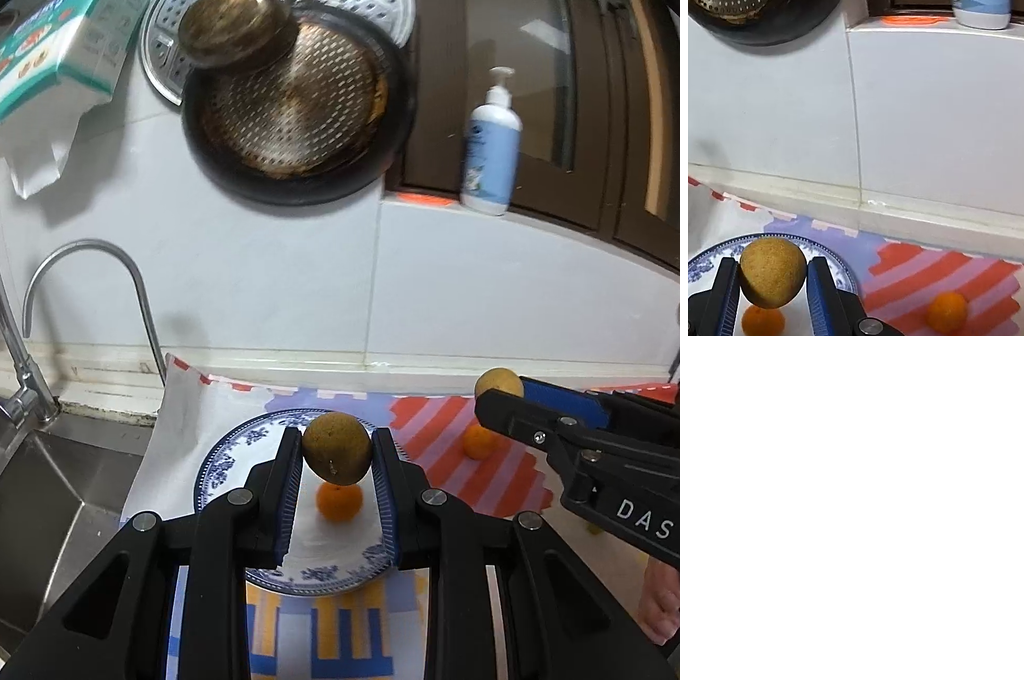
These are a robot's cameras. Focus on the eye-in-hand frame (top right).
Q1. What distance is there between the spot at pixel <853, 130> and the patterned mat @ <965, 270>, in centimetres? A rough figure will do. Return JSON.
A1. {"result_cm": 20}

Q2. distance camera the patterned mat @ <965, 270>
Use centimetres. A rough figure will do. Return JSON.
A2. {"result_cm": 34}

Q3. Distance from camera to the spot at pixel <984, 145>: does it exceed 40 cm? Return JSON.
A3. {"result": false}

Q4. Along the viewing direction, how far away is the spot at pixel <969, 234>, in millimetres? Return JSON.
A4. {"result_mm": 345}

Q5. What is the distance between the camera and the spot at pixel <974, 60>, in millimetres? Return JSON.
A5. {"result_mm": 267}

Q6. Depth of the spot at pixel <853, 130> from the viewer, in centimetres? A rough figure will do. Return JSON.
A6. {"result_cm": 35}

